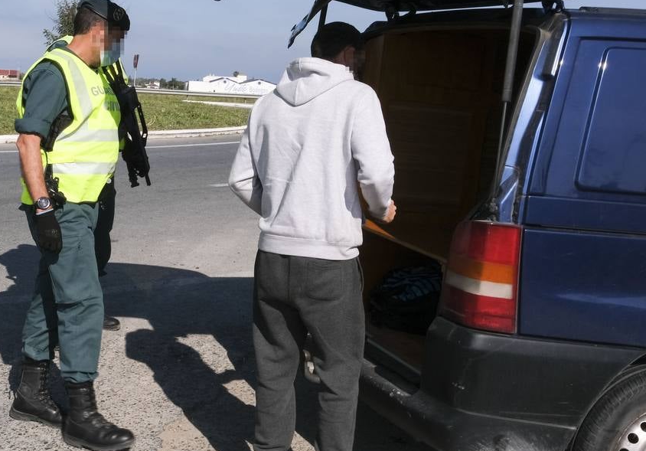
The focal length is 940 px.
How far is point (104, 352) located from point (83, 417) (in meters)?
1.27

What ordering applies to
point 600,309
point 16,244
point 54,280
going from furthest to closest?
point 16,244, point 54,280, point 600,309

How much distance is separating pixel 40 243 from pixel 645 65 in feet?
8.12

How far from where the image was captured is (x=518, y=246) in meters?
3.27

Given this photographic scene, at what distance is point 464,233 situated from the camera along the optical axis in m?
3.40

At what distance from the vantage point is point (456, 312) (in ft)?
11.2

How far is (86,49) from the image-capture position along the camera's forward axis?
4.12 m

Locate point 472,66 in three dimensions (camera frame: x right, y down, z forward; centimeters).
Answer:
(87, -93, 551)

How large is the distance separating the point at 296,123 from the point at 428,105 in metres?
2.20

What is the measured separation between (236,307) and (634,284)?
3567 millimetres

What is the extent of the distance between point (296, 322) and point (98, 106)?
134 cm

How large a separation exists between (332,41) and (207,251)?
503 cm

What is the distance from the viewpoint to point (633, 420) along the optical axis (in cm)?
344

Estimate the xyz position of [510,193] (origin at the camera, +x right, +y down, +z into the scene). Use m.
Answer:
(0.65, -0.11, 3.28)

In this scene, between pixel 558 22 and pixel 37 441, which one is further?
pixel 37 441

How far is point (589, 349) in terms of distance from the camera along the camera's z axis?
3.34m

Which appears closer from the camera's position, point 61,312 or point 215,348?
point 61,312

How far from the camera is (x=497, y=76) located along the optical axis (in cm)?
553

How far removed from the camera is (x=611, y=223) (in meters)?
3.30

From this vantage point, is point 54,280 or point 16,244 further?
point 16,244

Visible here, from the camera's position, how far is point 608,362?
3347 mm

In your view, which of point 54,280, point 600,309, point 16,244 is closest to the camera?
point 600,309

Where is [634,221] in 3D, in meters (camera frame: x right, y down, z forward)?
(1.08, -0.01, 3.32)
